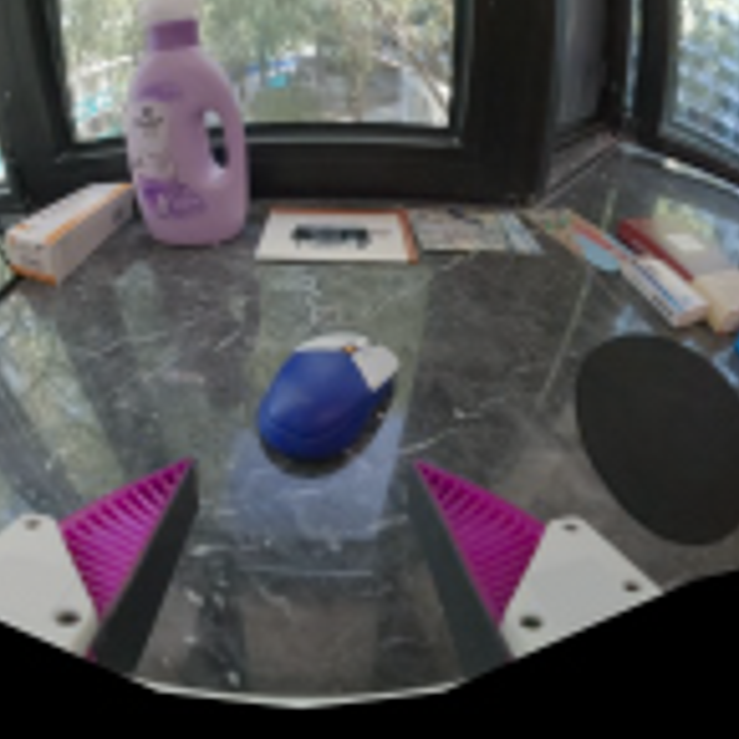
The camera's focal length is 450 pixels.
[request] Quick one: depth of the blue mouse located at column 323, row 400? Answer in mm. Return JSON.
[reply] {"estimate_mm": 256}
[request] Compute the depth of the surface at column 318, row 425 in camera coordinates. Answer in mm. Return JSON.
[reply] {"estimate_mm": 254}
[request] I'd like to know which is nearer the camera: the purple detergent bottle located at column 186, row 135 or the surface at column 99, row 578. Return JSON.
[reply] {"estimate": "surface at column 99, row 578"}
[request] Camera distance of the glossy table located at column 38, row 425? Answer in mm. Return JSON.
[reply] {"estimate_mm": 253}
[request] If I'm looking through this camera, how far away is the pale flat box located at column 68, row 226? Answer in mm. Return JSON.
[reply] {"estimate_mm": 367}
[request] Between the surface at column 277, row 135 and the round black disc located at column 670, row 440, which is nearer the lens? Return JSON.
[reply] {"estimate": "round black disc located at column 670, row 440"}
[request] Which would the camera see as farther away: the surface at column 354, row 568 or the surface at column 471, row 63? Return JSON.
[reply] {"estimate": "surface at column 471, row 63"}
